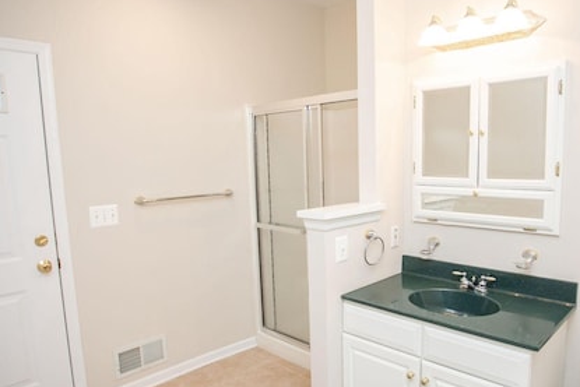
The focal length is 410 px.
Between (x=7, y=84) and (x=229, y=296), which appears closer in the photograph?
(x=7, y=84)

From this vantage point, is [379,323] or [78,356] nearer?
[379,323]

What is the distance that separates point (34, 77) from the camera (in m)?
2.40

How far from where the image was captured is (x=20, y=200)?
2.37m

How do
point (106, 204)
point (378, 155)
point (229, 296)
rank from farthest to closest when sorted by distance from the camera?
point (229, 296) → point (106, 204) → point (378, 155)

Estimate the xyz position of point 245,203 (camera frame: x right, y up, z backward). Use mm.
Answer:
(-325, -83, -3247)

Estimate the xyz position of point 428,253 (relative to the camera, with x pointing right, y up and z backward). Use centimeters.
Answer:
(79, -34, -224)

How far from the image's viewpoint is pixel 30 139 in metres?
2.38

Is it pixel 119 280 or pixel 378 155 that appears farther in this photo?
pixel 119 280

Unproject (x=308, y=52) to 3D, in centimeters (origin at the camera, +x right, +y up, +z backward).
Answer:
(18, 120, -364)

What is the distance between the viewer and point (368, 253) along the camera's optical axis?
215cm

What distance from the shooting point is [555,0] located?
173cm

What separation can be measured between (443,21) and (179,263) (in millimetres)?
2231

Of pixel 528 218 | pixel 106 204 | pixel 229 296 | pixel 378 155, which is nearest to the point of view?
pixel 528 218

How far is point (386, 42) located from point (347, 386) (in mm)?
1807

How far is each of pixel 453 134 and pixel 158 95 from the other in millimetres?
1856

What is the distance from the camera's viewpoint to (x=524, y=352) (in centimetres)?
137

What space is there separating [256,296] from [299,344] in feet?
1.78

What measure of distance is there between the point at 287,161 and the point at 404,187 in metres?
1.04

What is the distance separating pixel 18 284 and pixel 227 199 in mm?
1311

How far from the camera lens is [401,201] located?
92.4 inches

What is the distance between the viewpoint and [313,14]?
3.67 m

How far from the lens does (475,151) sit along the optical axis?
197 cm
